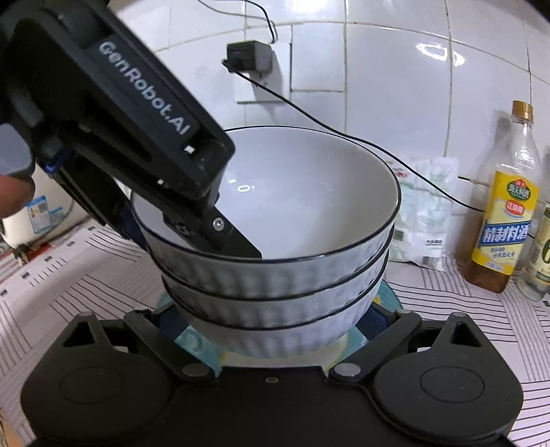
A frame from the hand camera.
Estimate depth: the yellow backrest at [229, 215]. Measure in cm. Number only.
No yellow backrest in this image
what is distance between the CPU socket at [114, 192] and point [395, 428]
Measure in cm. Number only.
Not in view
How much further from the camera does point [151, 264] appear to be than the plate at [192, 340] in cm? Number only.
14.2
